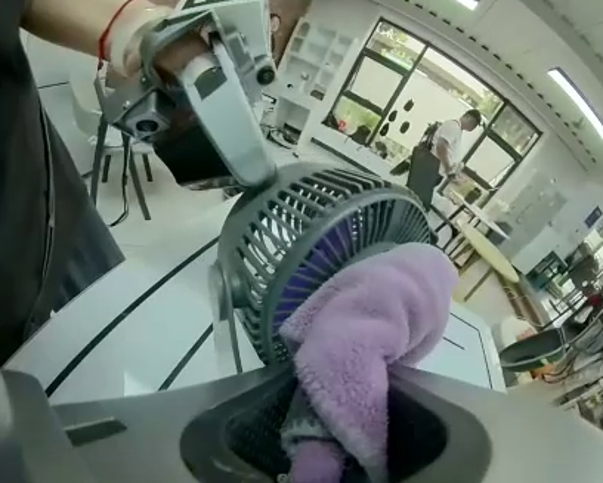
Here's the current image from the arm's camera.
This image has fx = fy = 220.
Length of the straight line joining the spot at <478, 102> and the spot at <498, 338>? Use metres. Just the number.

4.04

Length of the straight line joining the spot at <482, 294> and the spot at <466, 104>? Use metres. Just the number.

3.39

Length of the straight line joining the spot at <355, 68> and the spot at <303, 81>? Use metres. Just the number.

1.02

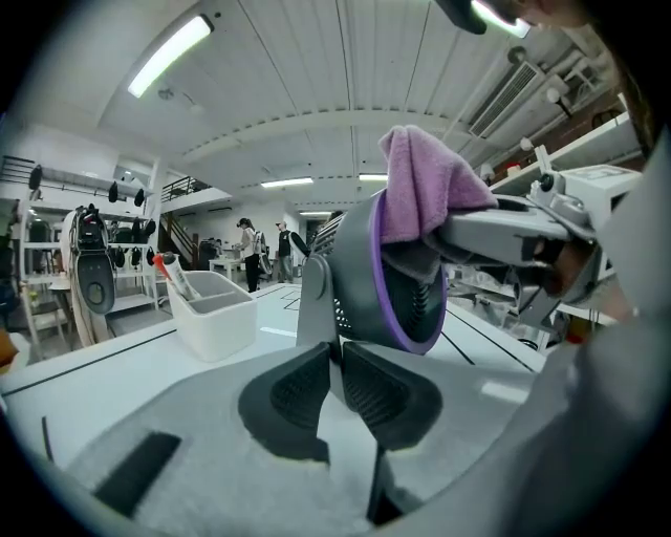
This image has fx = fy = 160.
Length of the straight line joining the spot at <316, 141> and the spot at <304, 168>? Use metres. Just the number.

1.04

Length of the straight line joining the spot at <263, 126> and the spot at <216, 171>? Use metres. Just the number.

2.11

Length of the straight line joining the spot at <314, 287> and the spot at <215, 181>? Use metres. Just the number.

4.95

